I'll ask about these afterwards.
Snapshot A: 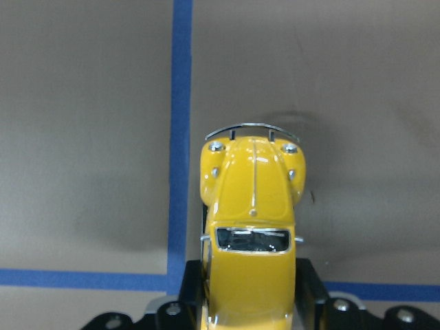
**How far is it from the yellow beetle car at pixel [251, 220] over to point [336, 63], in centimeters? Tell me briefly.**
Around 10.0 centimetres.

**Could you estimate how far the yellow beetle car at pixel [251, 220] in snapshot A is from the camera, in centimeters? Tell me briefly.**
13.0 centimetres.

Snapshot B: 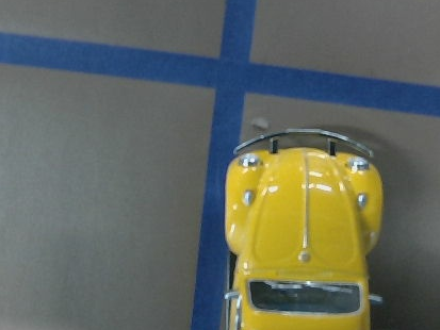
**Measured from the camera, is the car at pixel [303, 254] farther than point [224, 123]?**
nope

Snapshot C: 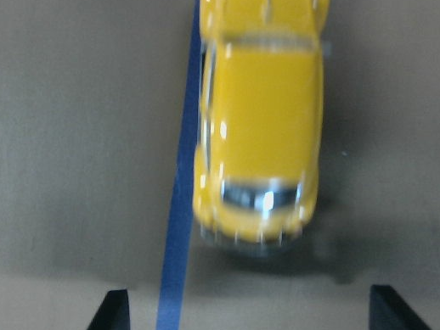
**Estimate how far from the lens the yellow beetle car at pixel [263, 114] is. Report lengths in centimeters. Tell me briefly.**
It's about 13.1 centimetres away.

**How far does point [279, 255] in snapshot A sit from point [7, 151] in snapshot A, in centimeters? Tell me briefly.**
Approximately 15.5 centimetres.

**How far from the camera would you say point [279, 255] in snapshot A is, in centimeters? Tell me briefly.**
It's about 12.6 centimetres away.

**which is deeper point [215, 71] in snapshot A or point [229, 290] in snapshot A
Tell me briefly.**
Point [215, 71] in snapshot A is the farther one.

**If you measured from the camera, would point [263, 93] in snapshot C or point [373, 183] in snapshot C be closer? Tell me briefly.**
Point [263, 93] in snapshot C is closer.

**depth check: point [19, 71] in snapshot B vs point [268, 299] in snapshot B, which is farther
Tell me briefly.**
Looks like point [19, 71] in snapshot B.

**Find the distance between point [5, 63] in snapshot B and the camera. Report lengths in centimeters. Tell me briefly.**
Estimated at 17.3 centimetres.

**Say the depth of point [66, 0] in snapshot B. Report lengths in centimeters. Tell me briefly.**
The camera is 17.1 centimetres from point [66, 0] in snapshot B.

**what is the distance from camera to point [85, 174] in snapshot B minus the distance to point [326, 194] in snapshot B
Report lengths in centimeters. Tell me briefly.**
About 3.6 centimetres further away.

